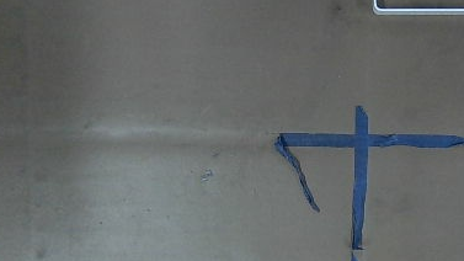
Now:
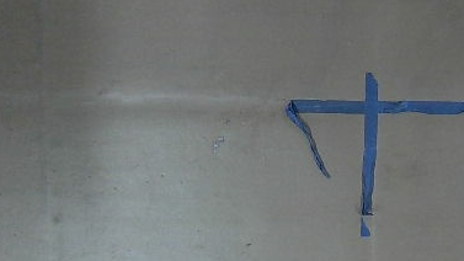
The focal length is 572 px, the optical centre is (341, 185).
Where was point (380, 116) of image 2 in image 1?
[371, 149]
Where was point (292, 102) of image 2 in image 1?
[281, 136]
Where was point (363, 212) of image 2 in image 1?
[353, 246]
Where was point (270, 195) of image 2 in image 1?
[259, 229]
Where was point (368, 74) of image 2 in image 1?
[358, 107]
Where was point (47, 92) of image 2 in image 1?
[31, 126]
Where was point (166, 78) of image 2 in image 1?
[153, 111]
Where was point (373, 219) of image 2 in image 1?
[363, 253]
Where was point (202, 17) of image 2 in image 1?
[190, 50]
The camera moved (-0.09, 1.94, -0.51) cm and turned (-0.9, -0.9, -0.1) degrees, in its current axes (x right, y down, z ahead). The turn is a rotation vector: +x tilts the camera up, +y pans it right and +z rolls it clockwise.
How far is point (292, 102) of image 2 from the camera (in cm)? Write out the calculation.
In image 1: (281, 136)
Lens distortion: small
Without the rotation = (281, 136) rotated by (0.9, 0.9, 0.1) degrees = (290, 127)
Parallax in y = 127 − 102 = 25 px
Pixels from centre = 127 − 185 = -58 px
Depth = (focal length × move down − pixels from centre × move ahead) / parallax = (572 × 1.94 − (-58) × (-0.51)) / 25 = (1109.68 − 29.58) / 25 = 1080.1 / 25 = 43.2 cm
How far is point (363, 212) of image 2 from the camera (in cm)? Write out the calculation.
In image 1: (353, 246)
Lens distortion: small
Without the rotation = (353, 246) rotated by (0.9, 0.9, 0.1) degrees = (362, 237)
Parallax in y = 237 − 212 = 25 px
Pixels from centre = 237 − 185 = 52 px
Depth = (focal length × move down − pixels from centre × move ahead) / parallax = (572 × 1.94 − 52 × (-0.51)) / 25 = (1109.68 − (-26.52)) / 25 = 1136.2 / 25 = 45.4 cm
